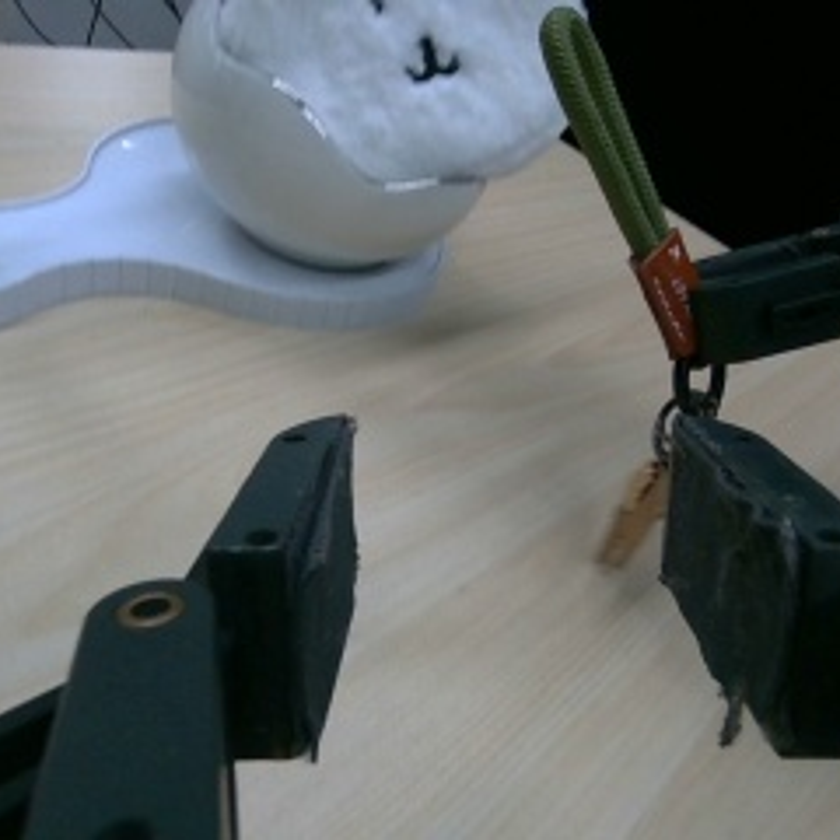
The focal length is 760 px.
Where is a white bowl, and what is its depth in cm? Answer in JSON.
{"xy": [341, 218], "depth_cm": 28.5}
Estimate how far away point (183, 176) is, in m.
0.35
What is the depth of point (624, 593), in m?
0.26
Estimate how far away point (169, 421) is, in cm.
25.1
